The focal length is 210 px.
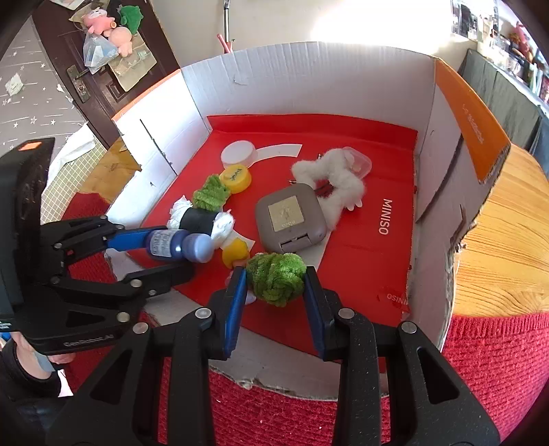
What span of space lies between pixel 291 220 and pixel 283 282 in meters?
0.05

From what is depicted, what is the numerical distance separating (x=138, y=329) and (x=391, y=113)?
0.777ft

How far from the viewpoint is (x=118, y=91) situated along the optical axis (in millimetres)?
857

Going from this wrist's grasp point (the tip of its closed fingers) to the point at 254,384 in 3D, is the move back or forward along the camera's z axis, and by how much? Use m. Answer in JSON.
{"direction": "back", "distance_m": 0.060}

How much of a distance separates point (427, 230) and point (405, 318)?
6.4 centimetres

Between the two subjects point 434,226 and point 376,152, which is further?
point 376,152

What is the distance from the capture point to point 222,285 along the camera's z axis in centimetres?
15.1

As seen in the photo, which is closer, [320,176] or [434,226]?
[434,226]

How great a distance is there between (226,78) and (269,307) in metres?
0.23

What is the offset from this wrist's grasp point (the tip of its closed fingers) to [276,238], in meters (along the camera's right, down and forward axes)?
(0.001, -0.023, 0.015)

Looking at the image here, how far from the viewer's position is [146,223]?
0.680ft

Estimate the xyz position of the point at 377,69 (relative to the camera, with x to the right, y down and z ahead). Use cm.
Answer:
(8.9, -12.7, 13.1)

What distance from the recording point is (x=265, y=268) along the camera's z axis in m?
0.11

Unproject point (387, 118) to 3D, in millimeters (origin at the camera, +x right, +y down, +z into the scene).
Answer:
(109, -96, 165)

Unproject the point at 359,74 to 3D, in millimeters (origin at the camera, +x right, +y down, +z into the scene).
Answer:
(76, -128, 144)

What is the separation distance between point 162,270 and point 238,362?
79 mm

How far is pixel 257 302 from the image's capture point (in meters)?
0.14

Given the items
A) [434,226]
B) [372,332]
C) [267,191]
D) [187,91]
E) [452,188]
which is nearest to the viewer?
[372,332]

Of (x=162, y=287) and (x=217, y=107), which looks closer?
(x=162, y=287)

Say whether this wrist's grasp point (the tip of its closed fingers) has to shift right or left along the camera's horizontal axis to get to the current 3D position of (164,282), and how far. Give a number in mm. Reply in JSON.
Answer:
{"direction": "left", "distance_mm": 75}

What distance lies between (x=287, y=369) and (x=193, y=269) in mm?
98

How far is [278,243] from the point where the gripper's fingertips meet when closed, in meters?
0.02

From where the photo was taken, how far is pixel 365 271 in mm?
132

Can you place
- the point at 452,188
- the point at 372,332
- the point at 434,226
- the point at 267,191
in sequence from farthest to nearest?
the point at 267,191
the point at 434,226
the point at 452,188
the point at 372,332

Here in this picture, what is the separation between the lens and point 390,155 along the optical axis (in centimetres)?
18.0

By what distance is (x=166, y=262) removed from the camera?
171mm

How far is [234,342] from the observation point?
0.243 ft
